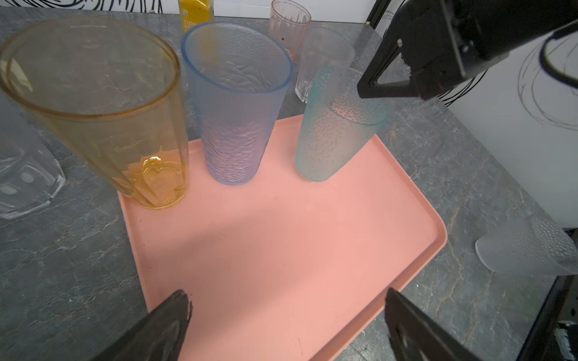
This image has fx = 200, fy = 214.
### What distance separates the tray at pixel (281, 244) from the camera?
0.240 meters.

### Tell me the distance from the viewpoint to the surface at (355, 222).
0.282 meters.

### Work out how far the tray at pixel (281, 244) is from the surface at (355, 222).
0.112 meters.

### Checking: how far is the surface at (173, 268) from my camera right now?
0.199 meters.

### Say the depth of the surface at (230, 56).
0.183 meters.

### Between the surface at (495, 146) and the surface at (74, 56), which is further from where the shot was taken?
The surface at (495, 146).

### distance from camera to the surface at (501, 103)?
0.485 meters.

### Camera-to-surface at (379, 236) range?
0.283 meters.

